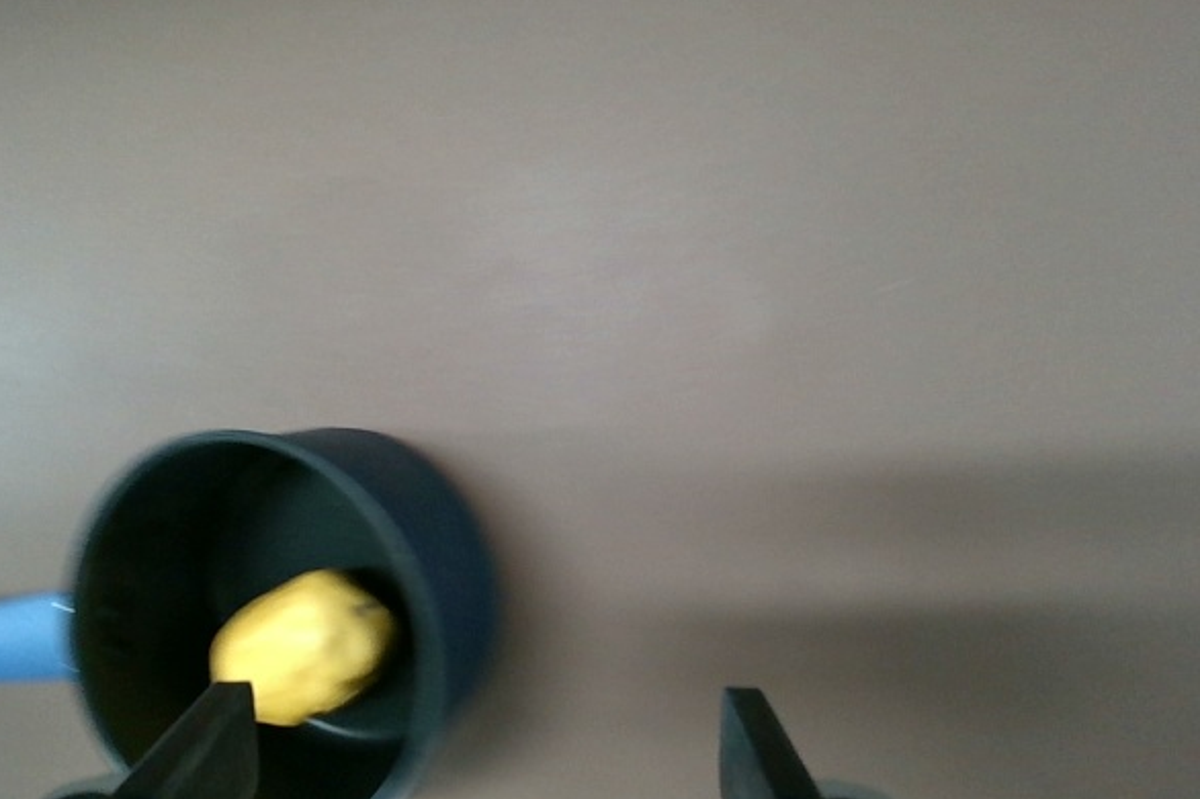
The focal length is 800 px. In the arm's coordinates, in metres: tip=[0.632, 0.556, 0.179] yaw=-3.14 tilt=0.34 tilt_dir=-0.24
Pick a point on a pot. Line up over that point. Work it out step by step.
Pot: pixel (435, 597)
Going straight down, the gripper lands at: (660, 538)
Offset right in the picture ≈ -0.069 m
Offset up in the picture ≈ -0.011 m
Picture right, in the arm's axes = (cos(yaw), sin(yaw)) = (cos(-3.14), sin(-3.14)) = (-1.000, -0.002)
Picture up, in the arm's axes = (-sin(yaw), cos(yaw)) = (0.002, -1.000)
Move = offset right × picture right + offset up × picture up = -0.069 × (-1.000, -0.002) + (-0.011) × (0.002, -1.000) = (0.069, 0.011) m
Goal = tip + move = (0.632, 0.556) + (0.069, 0.011) = (0.701, 0.567) m
Length of the move = √(0.069² + 0.011²) = 0.070 m
Lined up already (within 0.02 m)? 0.070 ≥ 0.02, so no
